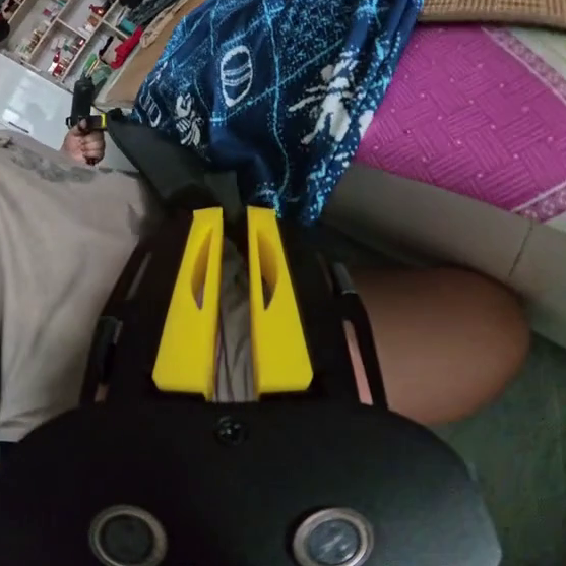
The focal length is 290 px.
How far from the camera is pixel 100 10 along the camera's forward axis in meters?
1.754

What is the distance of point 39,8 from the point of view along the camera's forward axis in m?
1.394

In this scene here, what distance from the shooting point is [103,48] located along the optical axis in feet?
6.873

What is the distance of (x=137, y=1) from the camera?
30.21 inches

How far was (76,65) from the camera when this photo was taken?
2.052 meters

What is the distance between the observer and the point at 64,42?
5.994ft

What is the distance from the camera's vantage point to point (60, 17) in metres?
1.568

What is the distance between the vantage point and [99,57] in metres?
2.095

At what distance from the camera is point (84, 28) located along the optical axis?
181.1 centimetres
